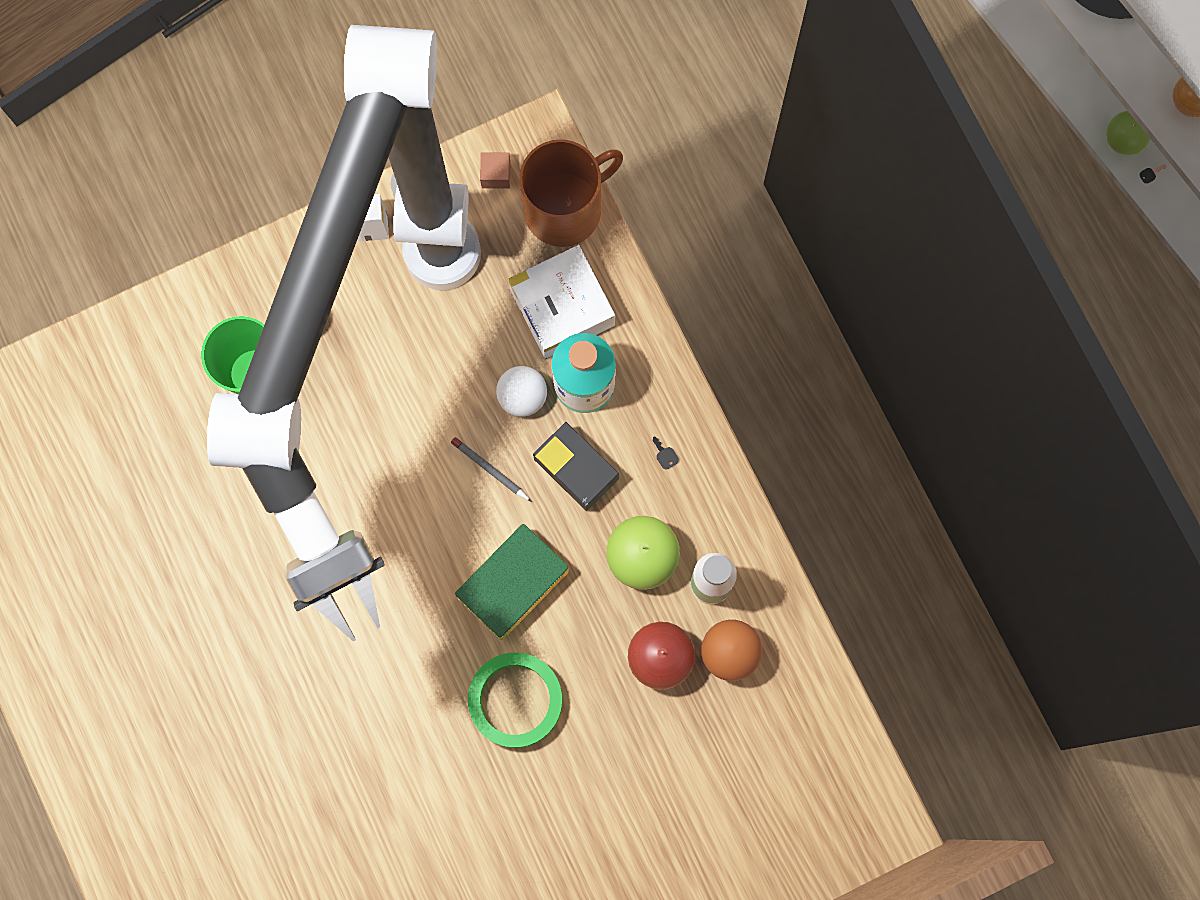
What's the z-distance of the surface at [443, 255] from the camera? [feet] 7.5 feet.
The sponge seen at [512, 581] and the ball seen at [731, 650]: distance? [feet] 0.8 feet.
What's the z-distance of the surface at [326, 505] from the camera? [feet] 7.6 feet.
